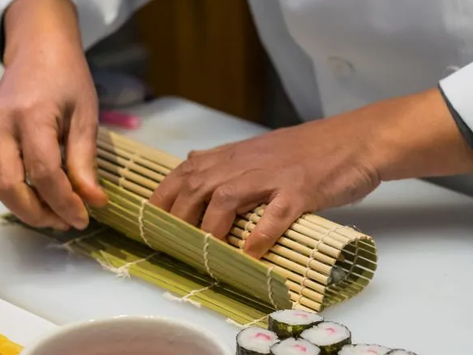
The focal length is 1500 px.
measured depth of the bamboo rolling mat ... 40.6in
